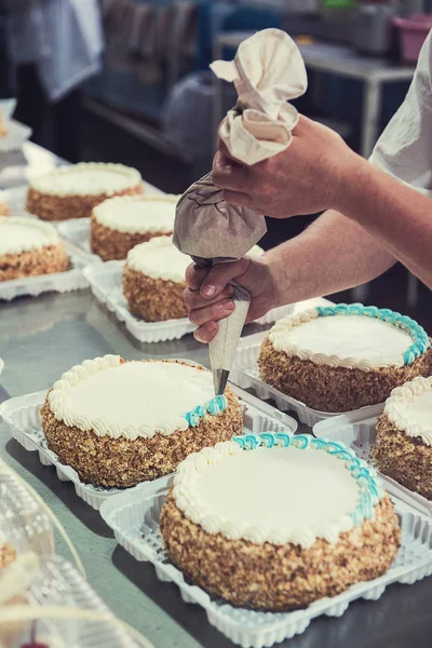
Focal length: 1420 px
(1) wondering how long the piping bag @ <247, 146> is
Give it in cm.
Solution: 35 centimetres
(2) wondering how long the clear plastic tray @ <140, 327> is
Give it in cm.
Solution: 29 centimetres
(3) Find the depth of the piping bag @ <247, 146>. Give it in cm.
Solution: 135 centimetres
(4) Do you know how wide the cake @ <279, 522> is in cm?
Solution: 23 centimetres
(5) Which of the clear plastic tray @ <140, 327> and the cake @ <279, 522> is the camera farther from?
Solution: the clear plastic tray
